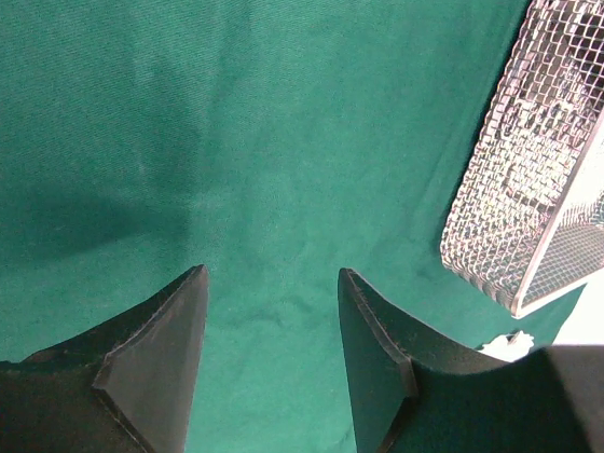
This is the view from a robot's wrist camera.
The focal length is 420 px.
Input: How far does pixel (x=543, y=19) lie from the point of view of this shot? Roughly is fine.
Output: Around 23 centimetres
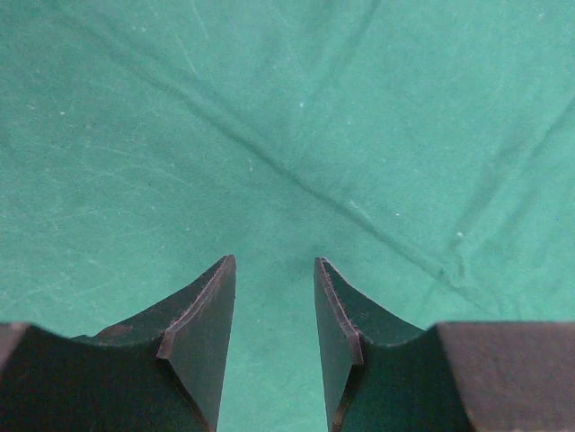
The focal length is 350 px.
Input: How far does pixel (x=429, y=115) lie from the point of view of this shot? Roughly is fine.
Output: Around 21 centimetres
